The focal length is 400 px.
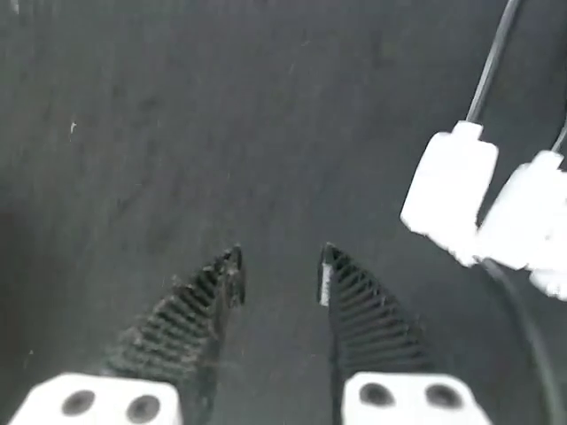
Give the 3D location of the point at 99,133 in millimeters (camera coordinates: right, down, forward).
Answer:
(-94, -39, 213)

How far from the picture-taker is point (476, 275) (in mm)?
225

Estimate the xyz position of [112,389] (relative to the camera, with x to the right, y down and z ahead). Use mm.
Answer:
(-31, 33, 74)

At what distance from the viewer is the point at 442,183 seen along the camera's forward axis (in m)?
0.198

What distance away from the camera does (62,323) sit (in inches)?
9.65

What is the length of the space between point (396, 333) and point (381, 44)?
5.92 inches

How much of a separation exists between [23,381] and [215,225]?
167mm

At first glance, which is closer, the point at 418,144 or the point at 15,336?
the point at 418,144

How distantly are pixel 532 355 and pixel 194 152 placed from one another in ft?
0.746

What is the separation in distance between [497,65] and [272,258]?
150 mm

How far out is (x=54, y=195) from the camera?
22.3cm

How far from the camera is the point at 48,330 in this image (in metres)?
0.247

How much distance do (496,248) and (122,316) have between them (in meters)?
0.212

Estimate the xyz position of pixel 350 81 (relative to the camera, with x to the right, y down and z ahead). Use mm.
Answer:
(36, -62, 201)

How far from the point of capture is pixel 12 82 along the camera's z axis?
8.18 inches

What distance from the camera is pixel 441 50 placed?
0.196m

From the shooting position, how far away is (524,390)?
0.794 feet

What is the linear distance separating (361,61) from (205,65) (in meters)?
0.078

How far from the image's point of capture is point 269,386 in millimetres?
250

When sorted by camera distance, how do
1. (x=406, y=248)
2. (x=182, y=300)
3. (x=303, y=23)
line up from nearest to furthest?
(x=182, y=300), (x=303, y=23), (x=406, y=248)

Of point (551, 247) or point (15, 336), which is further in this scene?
point (15, 336)

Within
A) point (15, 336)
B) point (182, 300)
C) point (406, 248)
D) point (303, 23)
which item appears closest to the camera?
point (182, 300)

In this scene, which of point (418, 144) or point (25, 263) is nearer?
point (418, 144)
